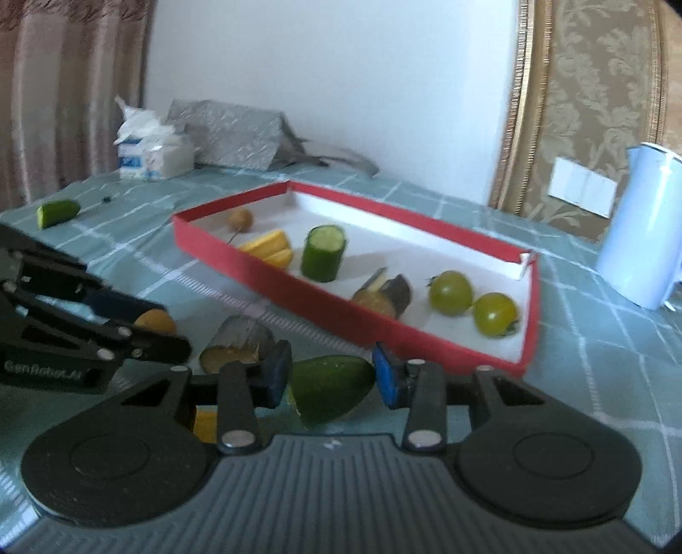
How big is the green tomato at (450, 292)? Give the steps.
Actual size ≈ 3.5 cm
Edges: (450, 270), (450, 316)
Size in pixels = 316 - 270 = 46 px
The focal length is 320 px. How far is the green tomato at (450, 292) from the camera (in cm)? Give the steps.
Distance from the camera = focal length × actual size / size in pixels = 320 × 3.5 / 46 = 24.3 cm
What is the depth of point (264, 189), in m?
0.38
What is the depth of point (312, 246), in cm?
25.0
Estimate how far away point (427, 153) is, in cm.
72.6
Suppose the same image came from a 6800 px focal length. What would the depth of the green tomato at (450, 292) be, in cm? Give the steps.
Distance from the camera = focal length × actual size / size in pixels = 6800 × 3.5 / 46 = 517.4 cm
